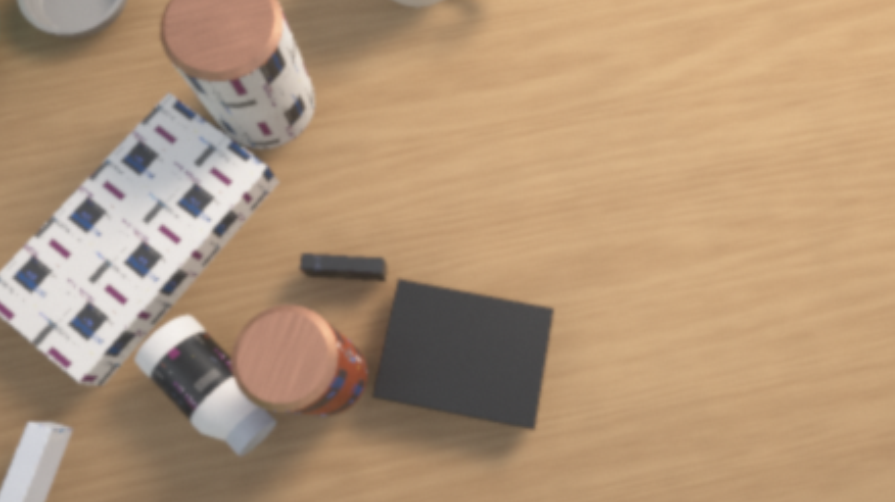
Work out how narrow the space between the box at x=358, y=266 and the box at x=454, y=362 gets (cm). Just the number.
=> 1
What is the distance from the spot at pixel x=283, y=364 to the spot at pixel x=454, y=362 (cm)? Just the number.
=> 14
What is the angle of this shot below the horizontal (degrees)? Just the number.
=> 76
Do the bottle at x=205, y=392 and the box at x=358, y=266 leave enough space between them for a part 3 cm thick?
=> yes
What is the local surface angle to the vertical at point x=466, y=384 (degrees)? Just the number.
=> 90
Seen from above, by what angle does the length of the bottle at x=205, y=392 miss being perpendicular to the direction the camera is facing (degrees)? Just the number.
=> 44
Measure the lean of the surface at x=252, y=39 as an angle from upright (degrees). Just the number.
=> 90
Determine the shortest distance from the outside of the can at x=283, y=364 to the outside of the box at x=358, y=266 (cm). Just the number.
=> 4
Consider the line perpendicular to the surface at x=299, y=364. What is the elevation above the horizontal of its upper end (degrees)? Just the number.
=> 90
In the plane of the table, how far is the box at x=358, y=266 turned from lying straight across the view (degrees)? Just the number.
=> 4
